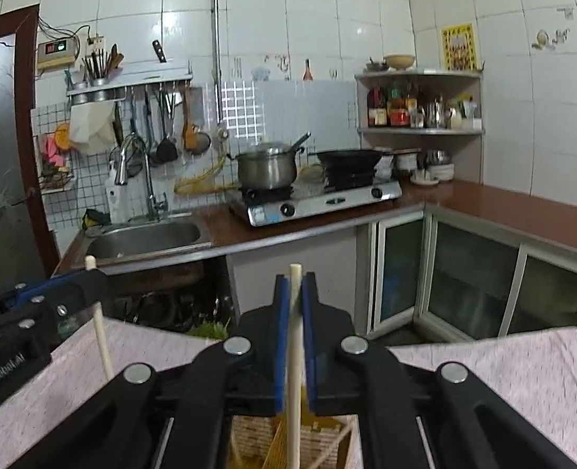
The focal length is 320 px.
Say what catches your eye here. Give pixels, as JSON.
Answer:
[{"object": "upright chopstick", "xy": [293, 442]}]

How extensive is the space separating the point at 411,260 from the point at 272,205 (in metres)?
0.746

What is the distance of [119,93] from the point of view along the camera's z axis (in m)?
1.190

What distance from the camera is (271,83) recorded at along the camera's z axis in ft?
5.013

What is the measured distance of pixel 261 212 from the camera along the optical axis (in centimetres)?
115.7

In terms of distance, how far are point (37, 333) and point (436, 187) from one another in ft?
5.934

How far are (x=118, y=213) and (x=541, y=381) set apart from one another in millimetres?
1583

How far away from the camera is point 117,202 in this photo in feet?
4.377

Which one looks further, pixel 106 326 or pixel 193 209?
pixel 193 209

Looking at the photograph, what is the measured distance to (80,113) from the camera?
1073mm

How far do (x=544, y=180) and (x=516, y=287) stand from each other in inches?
27.14

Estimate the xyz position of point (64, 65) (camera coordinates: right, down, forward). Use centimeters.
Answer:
(-104.3, -74.1, 107.5)

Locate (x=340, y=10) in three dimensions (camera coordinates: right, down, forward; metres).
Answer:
(0.305, -1.296, 1.544)

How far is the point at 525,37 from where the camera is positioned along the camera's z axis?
108.2 cm

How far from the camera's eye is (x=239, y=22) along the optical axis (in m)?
1.357

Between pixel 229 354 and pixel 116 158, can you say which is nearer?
pixel 229 354

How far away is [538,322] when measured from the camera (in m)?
0.937

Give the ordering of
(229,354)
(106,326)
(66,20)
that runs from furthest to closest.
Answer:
(66,20) > (106,326) > (229,354)
